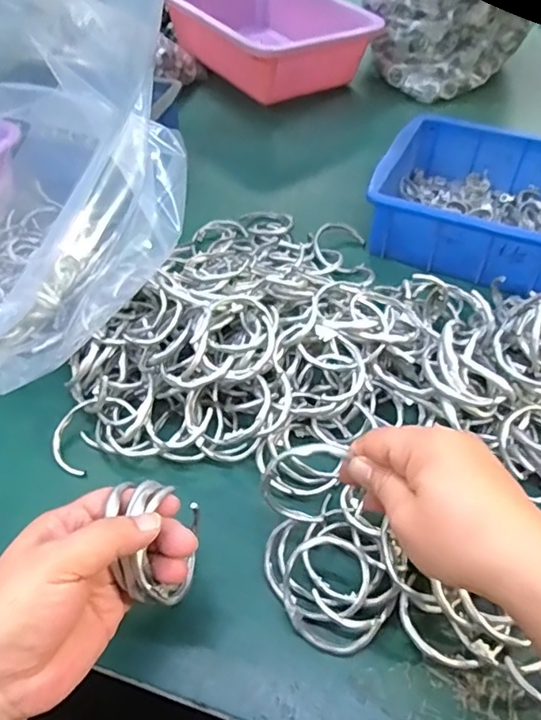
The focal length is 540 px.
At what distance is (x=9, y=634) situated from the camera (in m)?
0.22

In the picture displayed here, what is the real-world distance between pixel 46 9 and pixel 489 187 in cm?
56.6

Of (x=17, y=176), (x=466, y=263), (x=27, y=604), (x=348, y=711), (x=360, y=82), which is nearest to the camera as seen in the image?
(x=27, y=604)

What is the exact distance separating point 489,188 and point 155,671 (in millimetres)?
559

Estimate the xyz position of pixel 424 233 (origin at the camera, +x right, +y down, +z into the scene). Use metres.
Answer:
(0.142, -0.118, 0.508)

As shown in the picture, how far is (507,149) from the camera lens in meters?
0.58

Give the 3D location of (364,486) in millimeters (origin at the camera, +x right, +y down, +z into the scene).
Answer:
(51, 69, 296)

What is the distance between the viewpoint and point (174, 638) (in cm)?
33.1

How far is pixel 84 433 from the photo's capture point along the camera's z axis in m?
0.41

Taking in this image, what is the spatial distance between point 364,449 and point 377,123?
22.99 inches

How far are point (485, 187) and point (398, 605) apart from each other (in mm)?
463

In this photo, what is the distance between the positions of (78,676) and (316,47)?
2.379 ft

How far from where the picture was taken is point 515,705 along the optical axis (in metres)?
0.30

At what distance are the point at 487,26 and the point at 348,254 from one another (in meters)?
0.42

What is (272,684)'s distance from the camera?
309mm

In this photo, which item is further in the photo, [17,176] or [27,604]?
[17,176]

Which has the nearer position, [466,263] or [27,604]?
[27,604]

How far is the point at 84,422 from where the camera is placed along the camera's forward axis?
0.42 meters

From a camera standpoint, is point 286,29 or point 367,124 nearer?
point 367,124

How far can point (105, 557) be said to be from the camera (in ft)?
0.83

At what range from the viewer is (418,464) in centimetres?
26.3

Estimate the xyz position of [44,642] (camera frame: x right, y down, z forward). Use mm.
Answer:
(-98, 122, 230)

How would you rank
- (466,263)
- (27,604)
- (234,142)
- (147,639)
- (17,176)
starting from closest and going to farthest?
(27,604) → (147,639) → (466,263) → (17,176) → (234,142)
